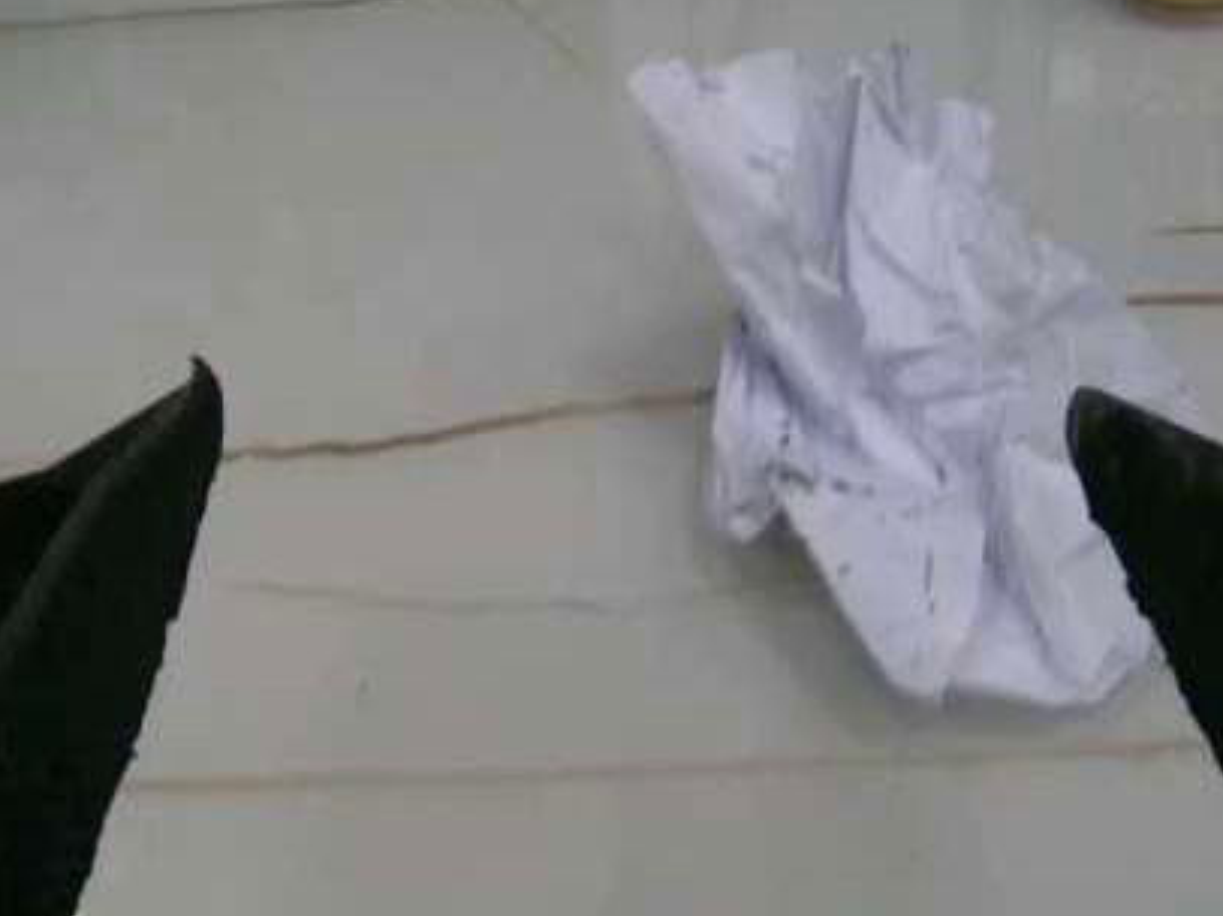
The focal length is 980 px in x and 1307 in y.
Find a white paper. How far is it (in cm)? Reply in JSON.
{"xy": [914, 341], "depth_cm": 26.5}
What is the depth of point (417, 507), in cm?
30.3
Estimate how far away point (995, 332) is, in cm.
27.5
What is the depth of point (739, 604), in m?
0.264
